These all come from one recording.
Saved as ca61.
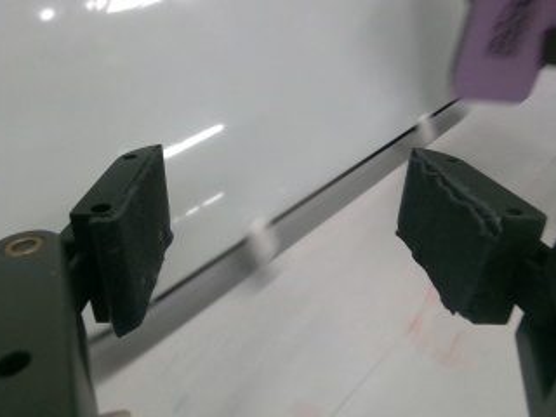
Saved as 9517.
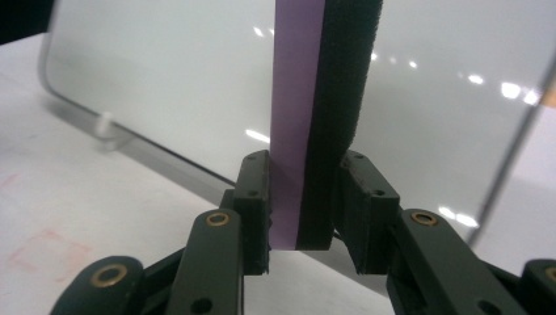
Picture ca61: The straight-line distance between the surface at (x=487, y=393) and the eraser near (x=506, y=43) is 0.201 m.
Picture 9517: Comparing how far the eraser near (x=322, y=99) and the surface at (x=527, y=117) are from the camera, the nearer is the eraser near (x=322, y=99).
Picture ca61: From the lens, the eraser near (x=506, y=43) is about 0.235 m away.
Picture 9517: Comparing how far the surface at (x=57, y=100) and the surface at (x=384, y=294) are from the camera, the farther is the surface at (x=57, y=100).
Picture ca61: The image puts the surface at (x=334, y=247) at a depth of 0.239 m.
